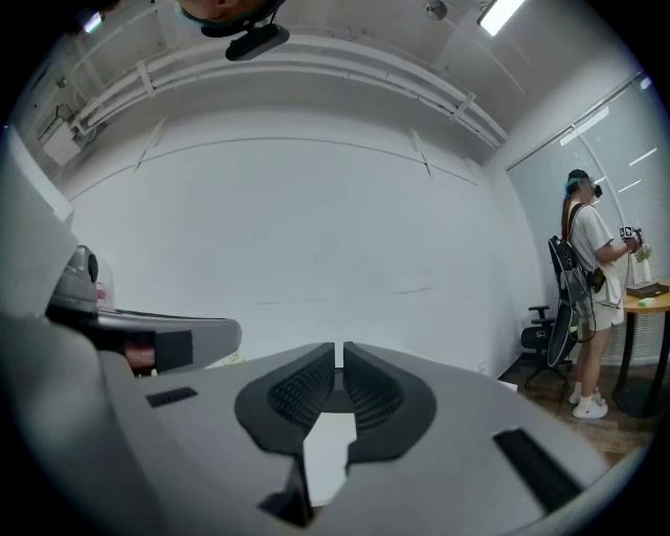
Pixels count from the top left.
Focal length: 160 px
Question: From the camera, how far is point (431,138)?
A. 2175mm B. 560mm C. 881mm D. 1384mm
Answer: D

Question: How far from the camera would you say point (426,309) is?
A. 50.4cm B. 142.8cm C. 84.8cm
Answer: C

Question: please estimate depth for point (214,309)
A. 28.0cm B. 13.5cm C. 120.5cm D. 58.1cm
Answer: D

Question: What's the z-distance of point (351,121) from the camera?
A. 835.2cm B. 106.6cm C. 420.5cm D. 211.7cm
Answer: B

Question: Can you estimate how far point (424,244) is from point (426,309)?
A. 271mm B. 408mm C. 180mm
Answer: B

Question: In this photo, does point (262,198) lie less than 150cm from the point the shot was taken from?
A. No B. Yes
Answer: B

